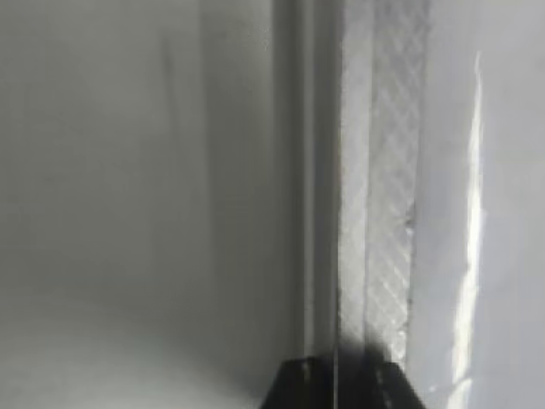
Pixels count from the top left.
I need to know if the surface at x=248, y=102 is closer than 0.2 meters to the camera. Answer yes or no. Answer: yes
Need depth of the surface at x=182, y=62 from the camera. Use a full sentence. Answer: From the viewpoint of this photo, the surface at x=182, y=62 is 0.103 meters away.
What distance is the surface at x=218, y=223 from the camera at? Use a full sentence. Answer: The surface at x=218, y=223 has a depth from the camera of 0.112 meters.
